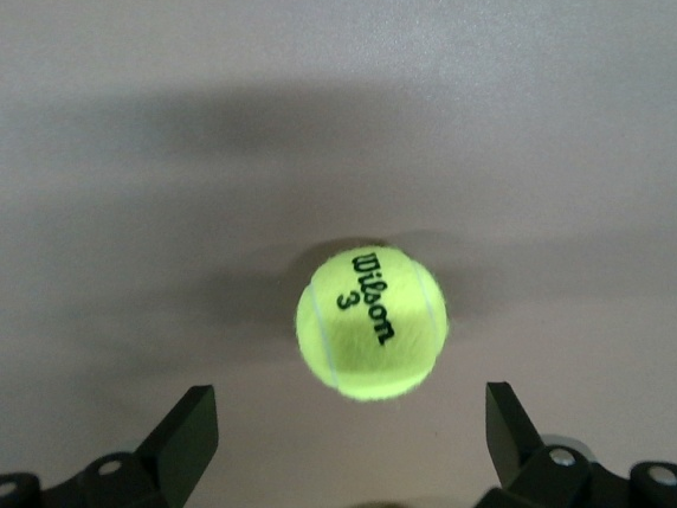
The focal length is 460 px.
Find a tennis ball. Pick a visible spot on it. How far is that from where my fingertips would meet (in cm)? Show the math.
Where the fingertips would meet: at (351, 392), depth ≈ 16.4 cm
Tennis ball: at (372, 313), depth ≈ 18.5 cm
Ahead = object depth - fingertip depth = 18.5 - 16.4 = 2.1 cm
Right of the fingertips ≈ 0.7 cm
Down from the fingertips ≈ -2.5 cm
Total distance = sqrt(ahead^2 + right^2 + down^2) = sqrt(2.1^2 + 0.7^2 + (-2.5)^2) = 3.3 cm
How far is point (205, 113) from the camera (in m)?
0.21
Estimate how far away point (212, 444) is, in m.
0.15
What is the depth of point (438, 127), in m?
0.22
